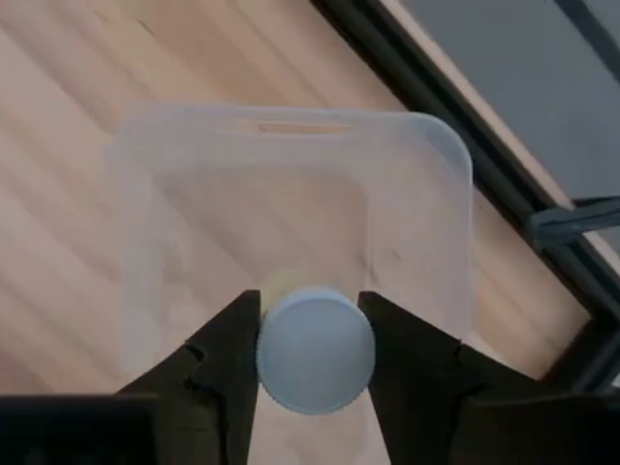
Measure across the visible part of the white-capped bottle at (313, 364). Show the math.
Actual span ≈ 2.7 cm
Edges: (309, 413), (322, 286)
Apparent span = √((322 − 309)² + (413 − 286)²) = 128 px
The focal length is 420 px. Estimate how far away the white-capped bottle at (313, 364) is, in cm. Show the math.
Distance from the camera = focal length × actual span / apparent span = 420 × 2.7 / 128 = 8.9 cm
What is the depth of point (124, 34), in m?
0.223
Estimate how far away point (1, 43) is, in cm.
21.3
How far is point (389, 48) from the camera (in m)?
0.233
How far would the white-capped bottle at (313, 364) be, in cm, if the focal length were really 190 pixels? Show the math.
Distance from the camera = focal length × actual span / apparent span = 190 × 2.7 / 128 = 4.0 cm
